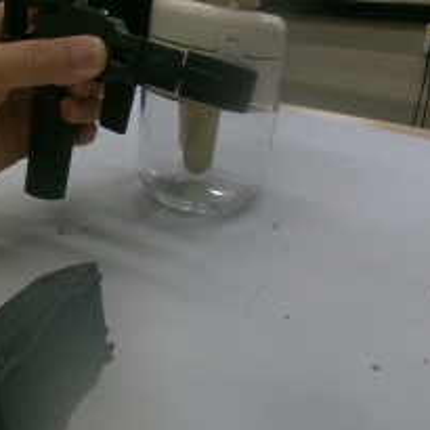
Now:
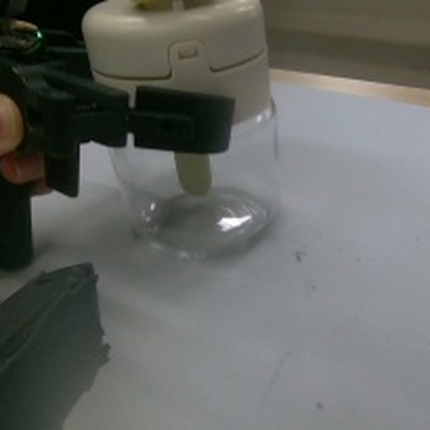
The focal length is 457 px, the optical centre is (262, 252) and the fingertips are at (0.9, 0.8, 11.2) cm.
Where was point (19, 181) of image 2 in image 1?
[73, 121]
